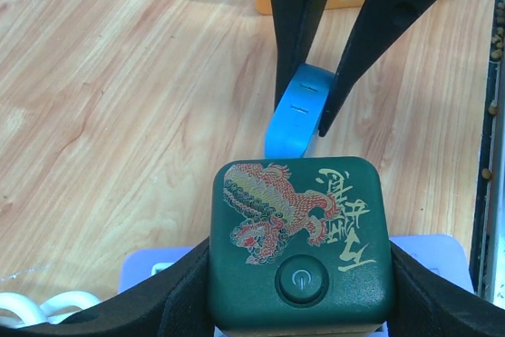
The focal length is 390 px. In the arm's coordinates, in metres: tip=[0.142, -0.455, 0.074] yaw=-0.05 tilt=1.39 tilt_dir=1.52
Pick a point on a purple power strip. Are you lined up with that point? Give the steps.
Purple power strip: pixel (437, 252)
Going straight down, the gripper lands at: (305, 245)
Offset right in the image ≈ 0.061 m
Offset up in the image ≈ 0.010 m
Image right, in the arm's axes = (cos(yaw), sin(yaw)) = (cos(-0.05), sin(-0.05)) = (0.999, -0.050)
Image up, in the arm's axes = (-sin(yaw), cos(yaw)) = (0.050, 0.999)
Move = offset right × image right + offset up × image up = 0.061 × (0.999, -0.050) + 0.010 × (0.050, 0.999) = (0.061, 0.007) m
New position = tip + move = (0.142, -0.455) + (0.061, 0.007) = (0.203, -0.448) m
Length of the move = √(0.061² + 0.007²) = 0.061 m
Lined up (within 0.02 m)? 0.061 ≥ 0.02, so no
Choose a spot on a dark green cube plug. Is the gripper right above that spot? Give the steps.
Dark green cube plug: pixel (304, 292)
Going straight down, the gripper lands at: (305, 245)
Offset right in the image ≈ 0.001 m
Offset up in the image ≈ -0.027 m
Image right, in the arm's axes = (cos(yaw), sin(yaw)) = (cos(-0.05), sin(-0.05)) = (0.999, -0.050)
Image up, in the arm's axes = (-sin(yaw), cos(yaw)) = (0.050, 0.999)
Move = offset right × image right + offset up × image up = 0.001 × (0.999, -0.050) + (-0.027) × (0.050, 0.999) = (0.000, -0.027) m
New position = tip + move = (0.142, -0.455) + (0.000, -0.027) = (0.142, -0.482) m
Length of the move = √(0.000² + (-0.027)²) = 0.027 m
Lined up (within 0.02 m)? 0.027 ≥ 0.02, so no
